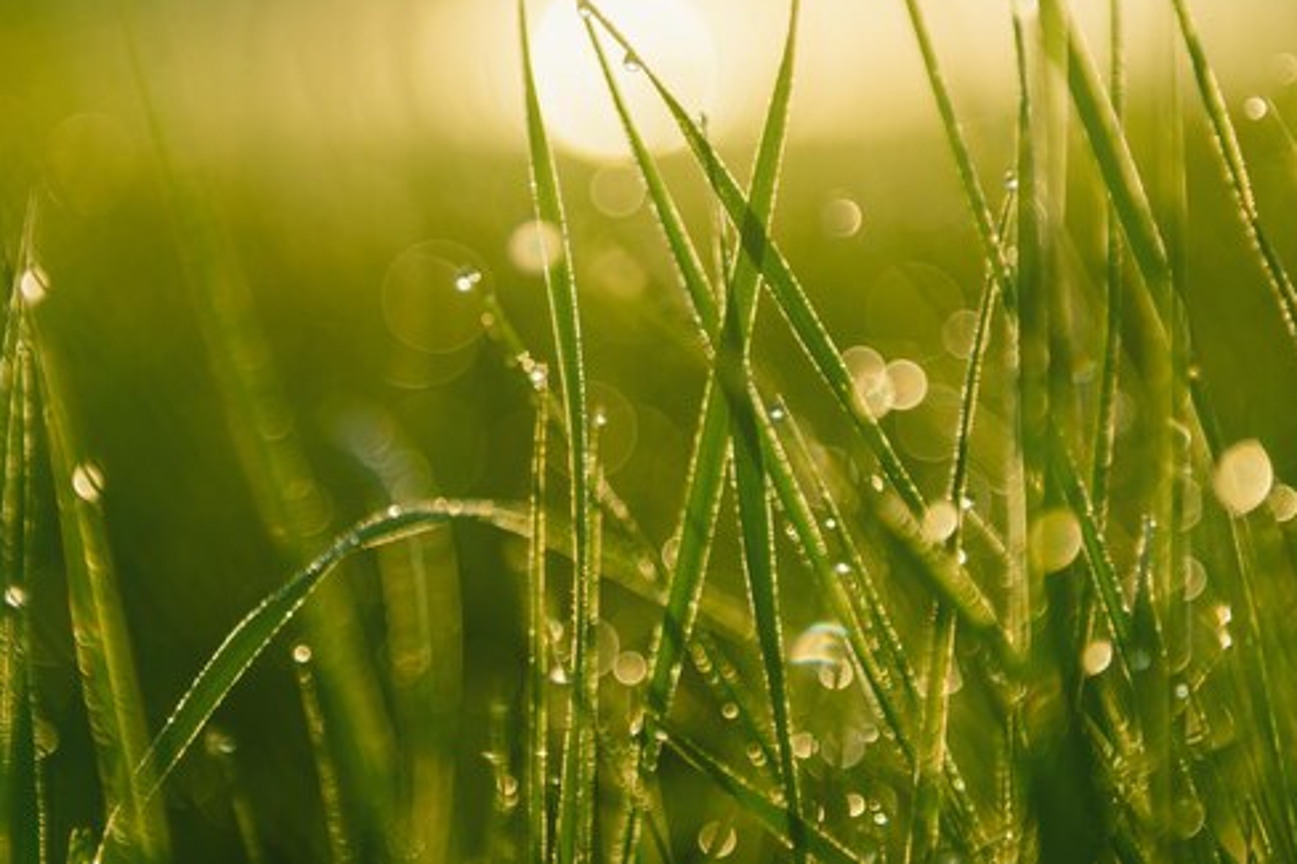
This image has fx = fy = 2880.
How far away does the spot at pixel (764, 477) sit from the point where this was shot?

287 mm

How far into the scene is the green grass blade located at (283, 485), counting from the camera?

300 mm

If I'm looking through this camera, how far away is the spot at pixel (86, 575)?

306 mm

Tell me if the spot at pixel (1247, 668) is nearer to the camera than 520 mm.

yes

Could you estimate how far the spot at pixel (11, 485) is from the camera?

295 mm

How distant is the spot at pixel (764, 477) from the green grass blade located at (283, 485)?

51 mm

